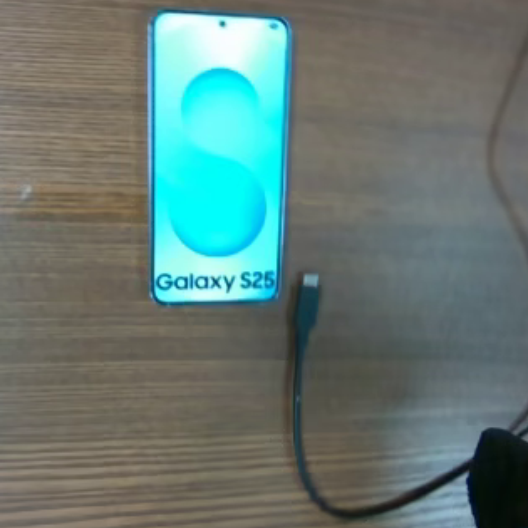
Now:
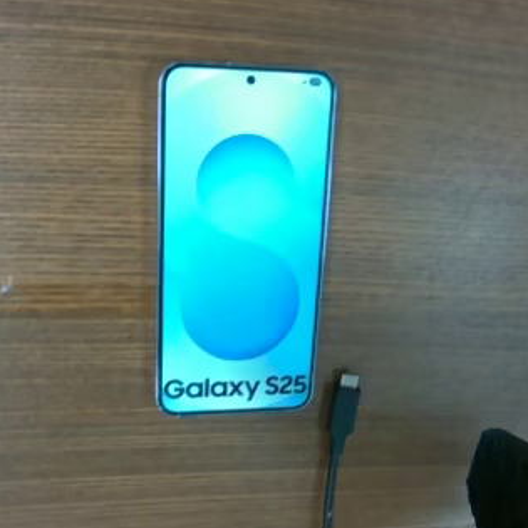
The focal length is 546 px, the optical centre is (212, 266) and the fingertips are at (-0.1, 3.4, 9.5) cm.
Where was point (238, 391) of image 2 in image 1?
[218, 284]
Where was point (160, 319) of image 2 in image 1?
[152, 223]
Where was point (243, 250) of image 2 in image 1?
[220, 165]
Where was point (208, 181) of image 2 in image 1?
[190, 108]
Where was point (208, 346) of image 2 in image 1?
[193, 244]
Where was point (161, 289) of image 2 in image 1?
[153, 197]
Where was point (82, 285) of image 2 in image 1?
[88, 194]
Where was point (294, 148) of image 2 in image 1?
[258, 81]
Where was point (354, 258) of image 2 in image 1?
[312, 176]
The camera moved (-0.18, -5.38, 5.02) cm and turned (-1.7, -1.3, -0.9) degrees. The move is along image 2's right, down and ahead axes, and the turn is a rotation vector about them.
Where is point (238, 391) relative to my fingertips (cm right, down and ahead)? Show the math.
In image 1: (218, 284)
Lens distortion: small
Corrected for the turn = (218, 284) rotated by (1.7, 1.3, 0.9) degrees = (230, 268)
Parallax in y = 268 - 391 = -123 px
Pixels from centre = 268 - 266 = 2 px
Depth = (focal length · move down - pixels from centre · move ahead) / parallax = (546 · (-5.38) - 2 · 5.02) / (-123) = (-2937.48 - 10.04) / (-123) = -2947.52 / (-123) = 24.0 cm
Right of the camera = (x - centre x) · depth / focal length = (238 - 212) · 24.0 / 546 = 1.1 cm
Down from the camera = (y - centre y) · depth / focal length = (391 - 266) · 24.0 / 546 = 5.5 cm
Offset = (right, down, depth) - fingertips = (1.1, 5.5, 24.0) - (-0.1, 3.4, 9.5) = (1.2, 2.1, 14.5) cm
If I closed now, would that point be between the fingertips? no
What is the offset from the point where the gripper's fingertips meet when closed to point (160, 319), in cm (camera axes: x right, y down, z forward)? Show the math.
In image 1: (152, 223)
Lens distortion: small
Corrected for the turn = (152, 223) rotated by (1.7, 1.3, 0.9) degrees = (165, 206)
Parallax in y = 206 - 319 = -113 px
Pixels from centre = 206 - 266 = -60 px
Depth = (focal length · move down - pixels from centre · move ahead) / parallax = (546 · (-5.38) - (-60) · 5.02) / (-113) = (-2937.48 - (-301.2)) / (-113) = -2636.28 / (-113) = 23.3 cm
Right of the camera = (x - centre x) · depth / focal length = (160 - 212) · 23.3 / 546 = -2.2 cm
Down from the camera = (y - centre y) · depth / focal length = (319 - 266) · 23.3 / 546 = 2.3 cm
Offset = (right, down, depth) - fingertips = (-2.2, 2.3, 23.3) - (-0.1, 3.4, 9.5) = (-2.1, -1.1, 13.8) cm
If I closed now, would that point be between the fingertips? no
